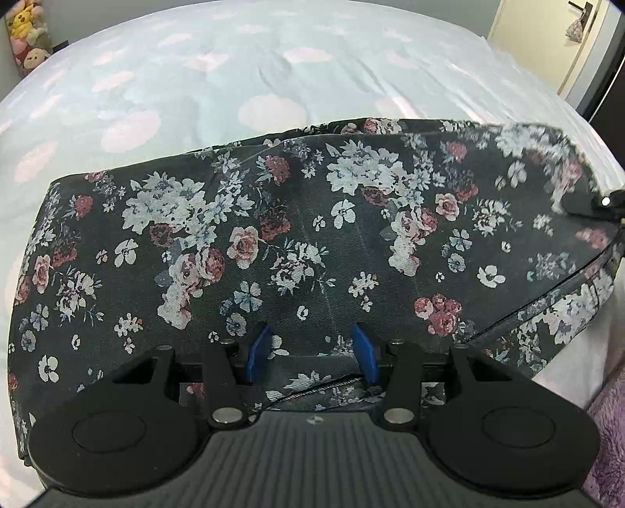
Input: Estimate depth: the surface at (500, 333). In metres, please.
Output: About 0.140 metres
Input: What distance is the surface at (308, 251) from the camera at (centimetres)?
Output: About 15.6 centimetres
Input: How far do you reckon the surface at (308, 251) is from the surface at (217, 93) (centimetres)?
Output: About 23.0 centimetres
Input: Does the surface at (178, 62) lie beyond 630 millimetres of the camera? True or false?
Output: False
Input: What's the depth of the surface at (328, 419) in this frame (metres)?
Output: About 0.059 metres
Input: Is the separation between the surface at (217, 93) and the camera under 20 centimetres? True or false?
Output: False
